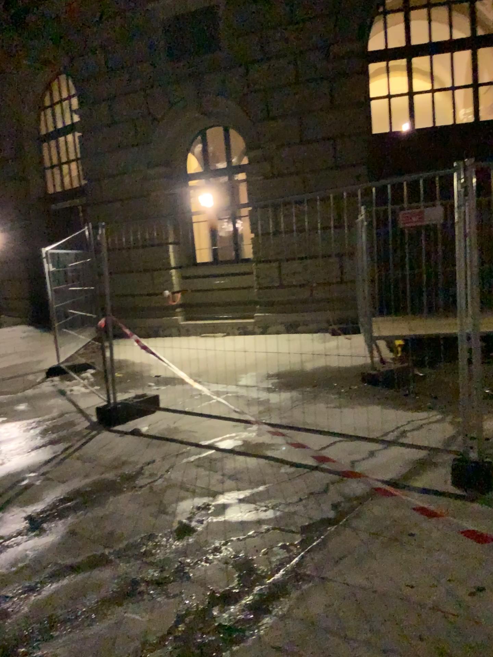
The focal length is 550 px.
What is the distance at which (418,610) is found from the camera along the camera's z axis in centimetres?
223

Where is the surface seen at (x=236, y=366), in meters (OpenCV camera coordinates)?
(-0.08, 0.38, 4.53)

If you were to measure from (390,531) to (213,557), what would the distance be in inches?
36.4

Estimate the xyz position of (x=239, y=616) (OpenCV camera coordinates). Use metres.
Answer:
(-0.03, 1.23, 2.29)

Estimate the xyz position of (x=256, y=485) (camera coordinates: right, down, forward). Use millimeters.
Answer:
(75, 1076, 3594)

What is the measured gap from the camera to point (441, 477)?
327 cm

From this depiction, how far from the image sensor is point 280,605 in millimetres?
2336

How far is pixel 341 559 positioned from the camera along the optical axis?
263 centimetres

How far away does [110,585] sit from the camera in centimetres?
257

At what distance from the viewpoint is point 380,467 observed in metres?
3.62

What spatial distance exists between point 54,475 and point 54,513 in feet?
2.25

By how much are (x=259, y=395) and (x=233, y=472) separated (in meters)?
0.77

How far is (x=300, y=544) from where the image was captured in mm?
2807

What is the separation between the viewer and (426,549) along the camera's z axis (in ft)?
8.66

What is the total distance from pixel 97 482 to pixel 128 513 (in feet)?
2.01

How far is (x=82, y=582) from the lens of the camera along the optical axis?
261cm
